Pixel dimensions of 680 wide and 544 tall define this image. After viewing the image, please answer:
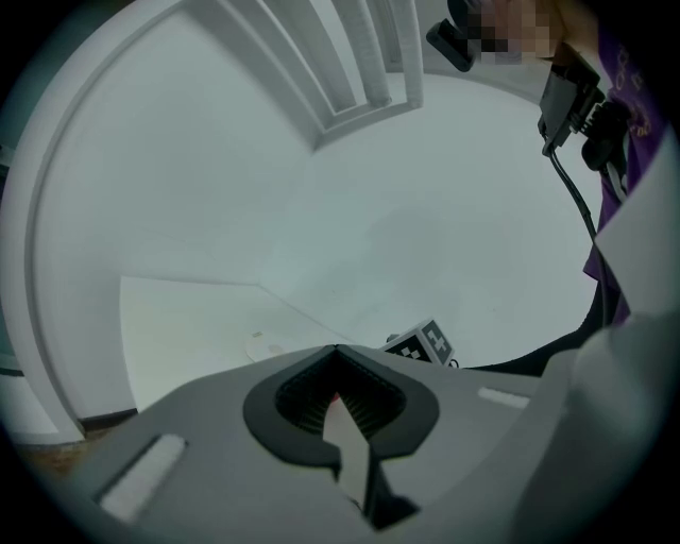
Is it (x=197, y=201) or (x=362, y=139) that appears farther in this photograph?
(x=362, y=139)

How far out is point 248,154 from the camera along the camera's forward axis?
1.630 ft

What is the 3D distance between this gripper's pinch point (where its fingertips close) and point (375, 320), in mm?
498

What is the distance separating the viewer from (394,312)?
21.76 inches

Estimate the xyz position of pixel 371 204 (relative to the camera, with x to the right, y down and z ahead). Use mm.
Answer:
(131, -276, 631)

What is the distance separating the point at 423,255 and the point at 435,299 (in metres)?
0.16

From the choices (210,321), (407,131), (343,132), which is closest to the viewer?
(210,321)

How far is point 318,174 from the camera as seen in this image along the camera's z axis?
74.6 centimetres

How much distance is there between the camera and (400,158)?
2.000ft

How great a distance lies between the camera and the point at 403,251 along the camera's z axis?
1.859 ft

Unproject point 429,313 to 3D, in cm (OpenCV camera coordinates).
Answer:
(31.5, 15.1, 50.9)

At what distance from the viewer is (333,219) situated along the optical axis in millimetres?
684

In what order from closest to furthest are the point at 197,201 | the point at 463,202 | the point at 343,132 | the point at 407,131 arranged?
the point at 197,201 < the point at 463,202 < the point at 407,131 < the point at 343,132

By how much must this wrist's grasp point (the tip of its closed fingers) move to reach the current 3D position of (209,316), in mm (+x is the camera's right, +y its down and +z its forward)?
(-368, 72, 255)

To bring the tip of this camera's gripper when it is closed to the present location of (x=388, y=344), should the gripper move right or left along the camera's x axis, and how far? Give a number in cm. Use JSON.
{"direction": "right", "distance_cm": 5.4}

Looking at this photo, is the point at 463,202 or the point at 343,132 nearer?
the point at 463,202

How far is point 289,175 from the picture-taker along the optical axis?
0.71 meters

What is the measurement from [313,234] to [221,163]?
1.526ft

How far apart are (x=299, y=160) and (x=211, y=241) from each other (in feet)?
1.89

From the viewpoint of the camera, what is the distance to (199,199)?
413 mm

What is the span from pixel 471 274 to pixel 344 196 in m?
0.60

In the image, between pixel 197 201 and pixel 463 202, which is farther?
pixel 463 202

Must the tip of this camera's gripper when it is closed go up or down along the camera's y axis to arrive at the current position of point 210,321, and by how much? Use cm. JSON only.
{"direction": "down", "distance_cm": 8.0}

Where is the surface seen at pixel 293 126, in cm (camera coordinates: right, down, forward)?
(-22.1, -69.5, 60.4)

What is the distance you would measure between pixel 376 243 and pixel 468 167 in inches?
20.97

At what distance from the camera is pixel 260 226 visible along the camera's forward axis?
2.253 feet

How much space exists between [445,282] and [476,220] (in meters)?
0.27
